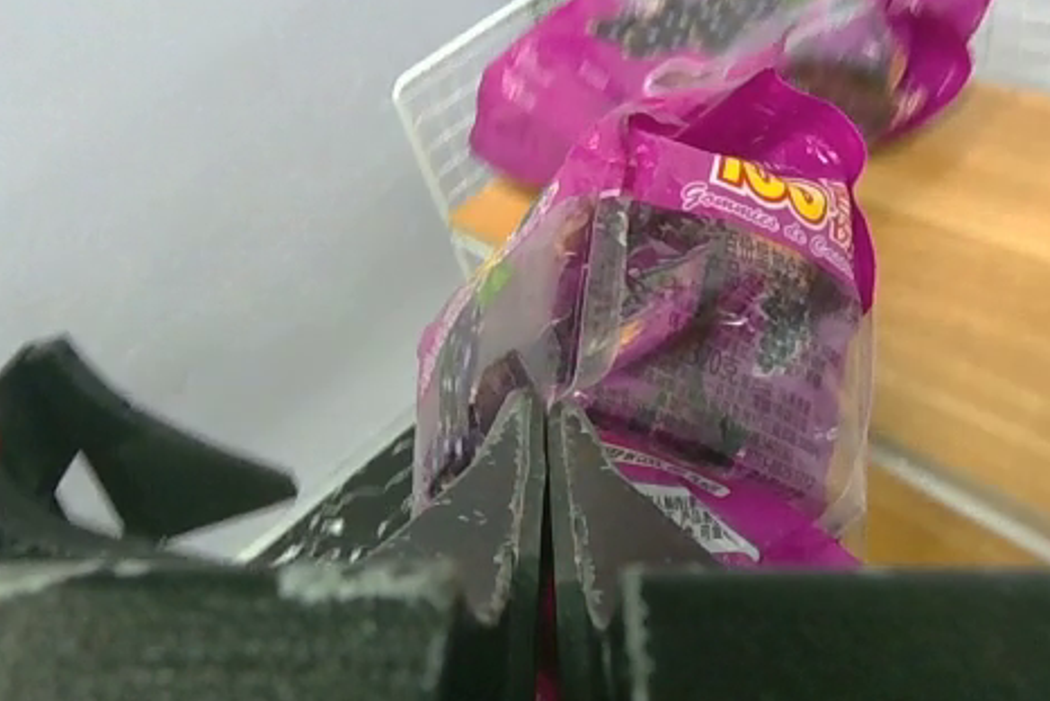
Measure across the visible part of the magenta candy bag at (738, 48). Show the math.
True size ≈ 20.2 cm
Endpoints: (480, 82), (980, 17)
Size in the image = √((980 − 480)² + (82 − 17)²) = 504 px
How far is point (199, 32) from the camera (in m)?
0.669
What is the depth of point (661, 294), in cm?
16.3
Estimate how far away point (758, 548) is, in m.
0.150
